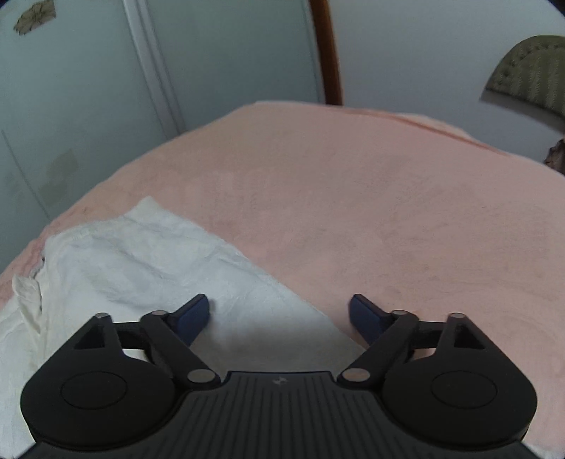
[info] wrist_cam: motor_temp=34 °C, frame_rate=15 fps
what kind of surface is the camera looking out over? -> a bed with a pinkish cover
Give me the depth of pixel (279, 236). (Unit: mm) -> 210 mm
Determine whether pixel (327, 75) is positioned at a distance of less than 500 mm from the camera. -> no
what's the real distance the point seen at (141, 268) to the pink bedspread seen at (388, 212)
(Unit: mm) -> 200 mm
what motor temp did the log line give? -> the log gives a motor temp of 34 °c.
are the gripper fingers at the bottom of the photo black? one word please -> yes
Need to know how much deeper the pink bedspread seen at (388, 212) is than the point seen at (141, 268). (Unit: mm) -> 28 mm
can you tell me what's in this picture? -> a black two-fingered gripper is held over a bed with a pinkish cover and a rumpled white cloth lying on it, with pale walls or panels behind.
